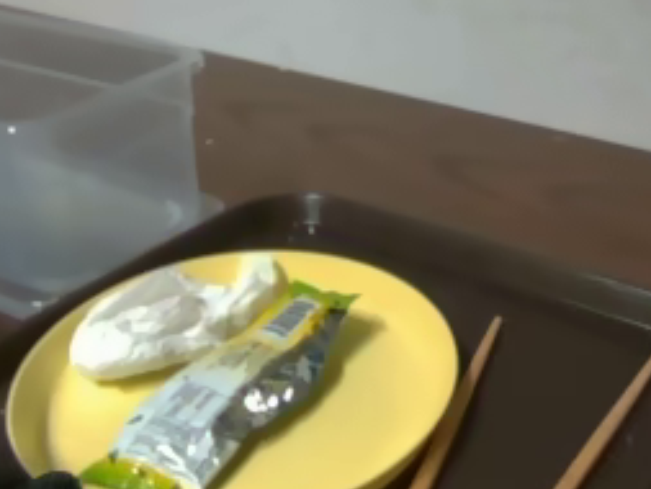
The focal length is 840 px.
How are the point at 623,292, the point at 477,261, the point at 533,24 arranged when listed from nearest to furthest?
the point at 623,292 → the point at 477,261 → the point at 533,24

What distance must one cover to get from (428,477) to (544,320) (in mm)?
126

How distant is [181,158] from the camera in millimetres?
498

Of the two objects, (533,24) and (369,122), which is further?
(369,122)

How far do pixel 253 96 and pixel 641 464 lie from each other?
0.487m

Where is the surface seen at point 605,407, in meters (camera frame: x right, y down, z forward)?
(0.124, 0.073, 0.355)

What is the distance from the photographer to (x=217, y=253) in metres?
0.493

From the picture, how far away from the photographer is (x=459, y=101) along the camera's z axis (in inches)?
26.92

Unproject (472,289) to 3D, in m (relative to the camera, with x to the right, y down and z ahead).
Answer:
(0.080, 0.024, 0.443)

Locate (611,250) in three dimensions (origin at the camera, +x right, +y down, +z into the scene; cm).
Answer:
(16.9, 0.4, 47.5)

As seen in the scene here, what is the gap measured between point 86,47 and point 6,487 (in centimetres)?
27.7

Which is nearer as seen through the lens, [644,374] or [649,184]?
[644,374]

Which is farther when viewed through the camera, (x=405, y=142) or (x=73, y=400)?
(x=405, y=142)

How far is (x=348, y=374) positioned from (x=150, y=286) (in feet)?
0.341

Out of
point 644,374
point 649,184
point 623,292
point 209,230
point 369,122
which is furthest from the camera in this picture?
point 369,122

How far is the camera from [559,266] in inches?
17.21

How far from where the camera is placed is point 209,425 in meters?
0.335

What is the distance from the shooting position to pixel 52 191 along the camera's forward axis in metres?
0.429

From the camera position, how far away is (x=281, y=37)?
77.5 centimetres

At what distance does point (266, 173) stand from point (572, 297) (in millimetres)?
245

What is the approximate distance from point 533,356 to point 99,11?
0.685 meters

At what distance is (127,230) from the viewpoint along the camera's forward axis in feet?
1.597

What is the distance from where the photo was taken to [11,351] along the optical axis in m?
0.417
